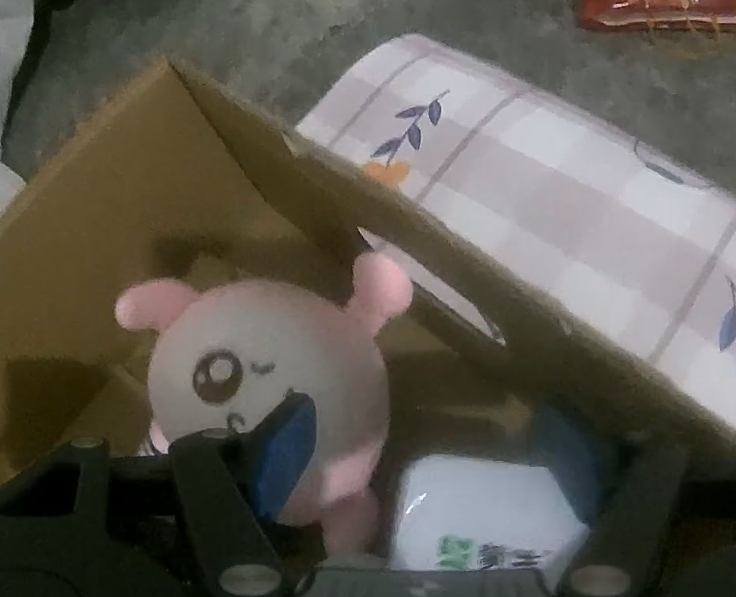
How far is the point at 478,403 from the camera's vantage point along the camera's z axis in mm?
237

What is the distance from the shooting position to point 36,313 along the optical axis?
9.06 inches

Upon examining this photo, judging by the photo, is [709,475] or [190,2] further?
[190,2]

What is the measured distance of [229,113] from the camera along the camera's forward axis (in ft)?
0.724

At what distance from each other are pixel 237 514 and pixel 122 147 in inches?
7.67

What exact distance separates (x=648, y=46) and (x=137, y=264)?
0.881m

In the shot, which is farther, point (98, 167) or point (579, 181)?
point (579, 181)

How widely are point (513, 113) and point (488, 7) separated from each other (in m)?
0.775

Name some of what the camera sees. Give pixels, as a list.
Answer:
- pack (481, 529)
- plush toy (265, 370)
- checked floral sheet (655, 258)

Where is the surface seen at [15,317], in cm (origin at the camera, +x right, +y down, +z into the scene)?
(-15.1, 1.0, 22.2)

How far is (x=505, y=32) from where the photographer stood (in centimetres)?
91.5

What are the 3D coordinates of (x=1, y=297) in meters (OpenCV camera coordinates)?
(-0.154, 0.002, 0.214)

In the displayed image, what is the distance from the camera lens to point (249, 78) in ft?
3.324

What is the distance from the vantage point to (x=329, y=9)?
41.31 inches

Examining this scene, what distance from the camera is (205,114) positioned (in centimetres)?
24.0

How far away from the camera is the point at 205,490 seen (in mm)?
77

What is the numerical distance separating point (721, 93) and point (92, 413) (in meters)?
0.906

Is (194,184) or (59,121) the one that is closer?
(194,184)
